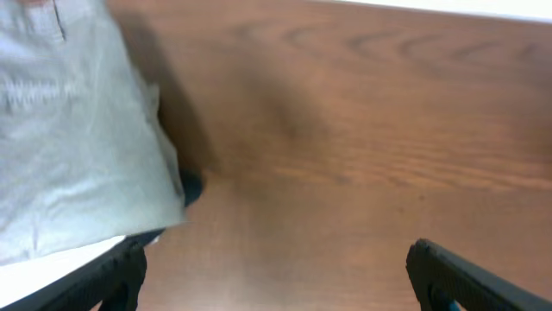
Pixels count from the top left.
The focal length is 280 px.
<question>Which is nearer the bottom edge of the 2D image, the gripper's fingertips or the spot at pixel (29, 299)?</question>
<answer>the spot at pixel (29, 299)</answer>
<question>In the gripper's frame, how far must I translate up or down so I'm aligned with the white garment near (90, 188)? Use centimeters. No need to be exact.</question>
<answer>down by 4 centimetres</answer>
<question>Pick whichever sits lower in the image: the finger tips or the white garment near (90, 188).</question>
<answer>the finger tips</answer>
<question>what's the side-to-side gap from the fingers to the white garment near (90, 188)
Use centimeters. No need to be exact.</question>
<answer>left by 14 centimetres</answer>
